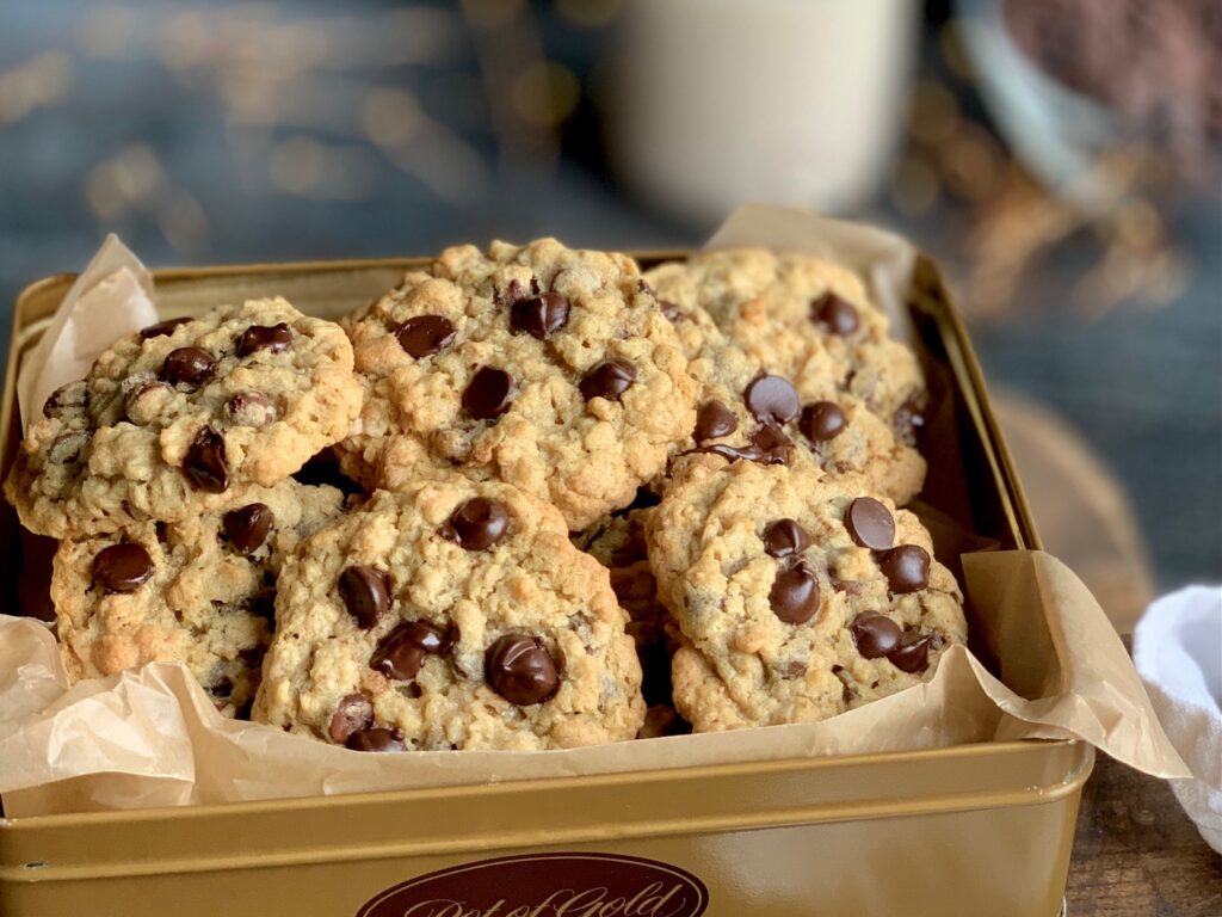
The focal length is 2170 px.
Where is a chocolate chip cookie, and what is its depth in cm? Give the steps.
Position in the image: (451, 629)
Edges: (278, 619), (630, 641)
Size in pixels = √((630 - 278)² + (641 - 619)²) = 353 px
True size ≈ 6.9 cm
Depth = focal length · true size / size in pixels = 2170 · 6.9 / 353 = 42.4 cm
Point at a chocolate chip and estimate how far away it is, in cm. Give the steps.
Position in the image: (408, 650)
Edges: (370, 668), (444, 631)
Size in pixels = √((444 - 370)² + (668 - 631)²) = 83 px
True size ≈ 1.6 cm
Depth = focal length · true size / size in pixels = 2170 · 1.6 / 83 = 41.8 cm
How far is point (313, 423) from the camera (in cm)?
43.3
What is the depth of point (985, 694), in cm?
41.9
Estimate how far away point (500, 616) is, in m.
0.421
